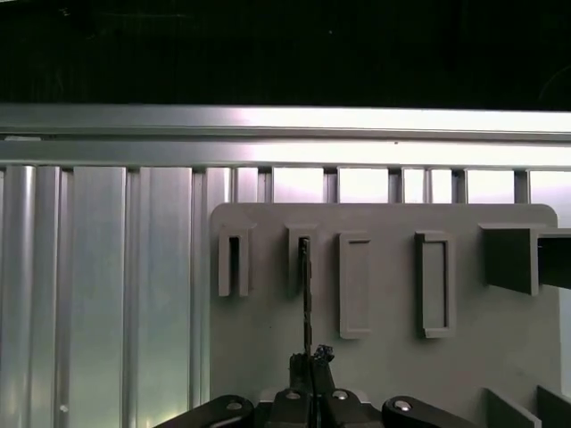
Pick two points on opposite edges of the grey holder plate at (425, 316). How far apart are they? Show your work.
Actual size ≈ 20.7 cm
Edge pixels: (211, 311), (558, 314)
Size in pixels = √((558 − 211)² + (314 − 311)²) = 347 px
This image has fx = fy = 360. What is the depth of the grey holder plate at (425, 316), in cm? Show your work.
Depth = focal length × actual size ÷ size in pixels = 360 × 20.7 ÷ 347 = 21.5 cm
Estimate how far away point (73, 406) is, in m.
0.205
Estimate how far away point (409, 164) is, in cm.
21.6
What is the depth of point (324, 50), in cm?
101.8
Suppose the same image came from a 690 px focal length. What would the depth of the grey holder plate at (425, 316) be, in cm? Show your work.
Depth = focal length × actual size ÷ size in pixels = 690 × 20.7 ÷ 347 = 41.2 cm
